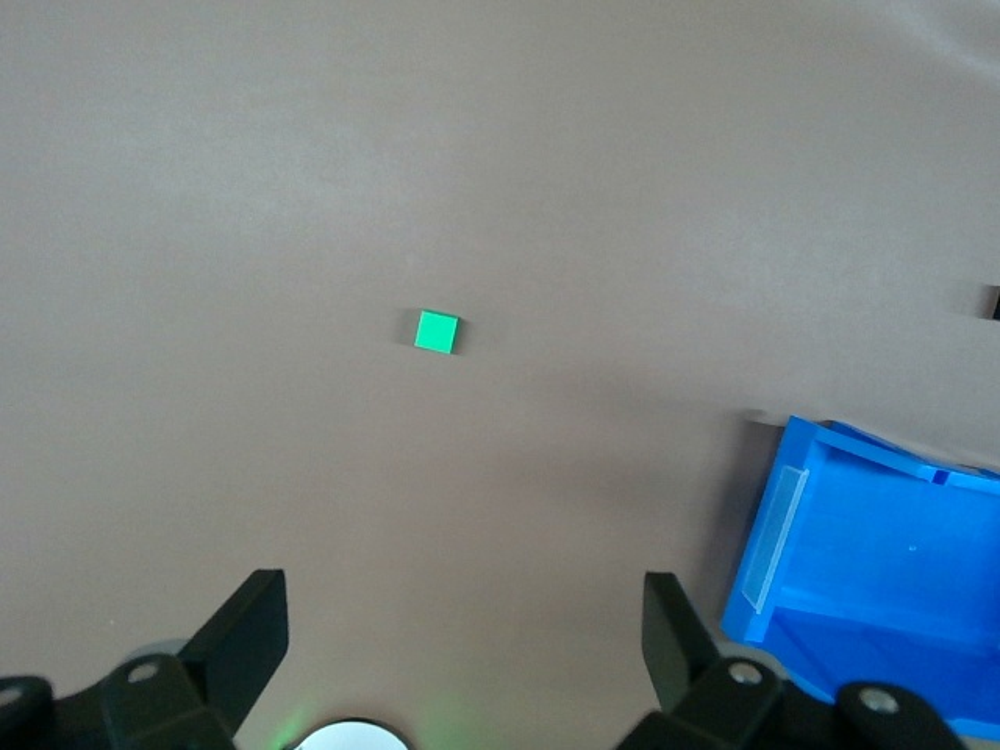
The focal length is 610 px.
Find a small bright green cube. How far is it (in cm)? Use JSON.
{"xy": [435, 332], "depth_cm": 58.0}
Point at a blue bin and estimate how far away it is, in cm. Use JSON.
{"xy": [869, 577], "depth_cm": 67.5}
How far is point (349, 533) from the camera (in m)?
0.644
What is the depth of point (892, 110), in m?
0.591
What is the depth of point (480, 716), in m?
0.689
